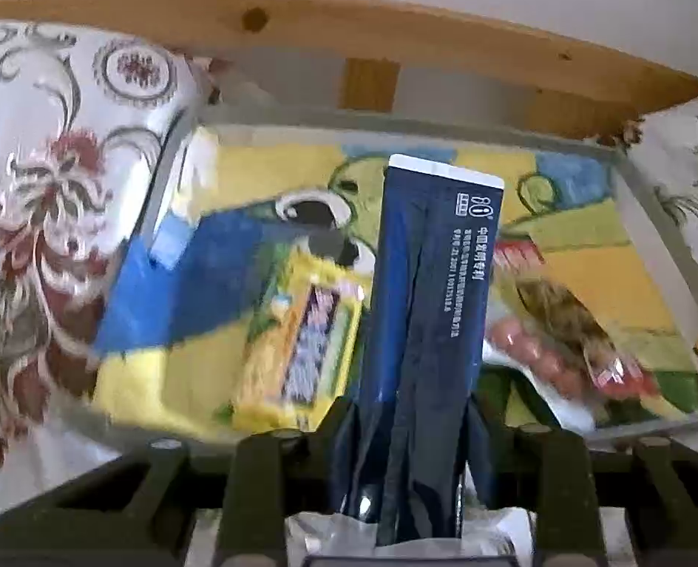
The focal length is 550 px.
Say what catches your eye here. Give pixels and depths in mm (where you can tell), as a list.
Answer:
- tall dark blue packet (432, 318)
- yellow snack pack (299, 347): 268 mm
- wooden rail (333, 22): 421 mm
- reddish sausage pack (554, 347): 279 mm
- tray (673, 244): 349 mm

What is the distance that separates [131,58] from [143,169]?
100 millimetres

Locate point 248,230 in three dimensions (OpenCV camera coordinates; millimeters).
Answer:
(-64, -33, 343)

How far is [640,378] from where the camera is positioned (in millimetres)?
272

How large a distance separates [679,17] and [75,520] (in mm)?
691

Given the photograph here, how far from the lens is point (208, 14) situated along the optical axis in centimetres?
40.1

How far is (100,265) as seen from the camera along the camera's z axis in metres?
0.27

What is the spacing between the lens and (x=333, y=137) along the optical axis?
40.2cm

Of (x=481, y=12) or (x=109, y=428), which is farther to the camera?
(x=481, y=12)

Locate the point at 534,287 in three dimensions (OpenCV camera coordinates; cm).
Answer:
(11.1, 0.2, 31.8)

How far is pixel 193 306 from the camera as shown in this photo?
29.5cm

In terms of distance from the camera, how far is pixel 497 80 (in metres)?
0.47

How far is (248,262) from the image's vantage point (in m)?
0.32

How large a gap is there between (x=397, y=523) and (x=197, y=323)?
195 millimetres

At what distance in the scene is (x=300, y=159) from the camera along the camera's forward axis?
1.284ft

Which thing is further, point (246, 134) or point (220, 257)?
point (246, 134)

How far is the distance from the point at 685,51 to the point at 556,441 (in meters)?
0.64

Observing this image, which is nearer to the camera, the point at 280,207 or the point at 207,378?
the point at 207,378
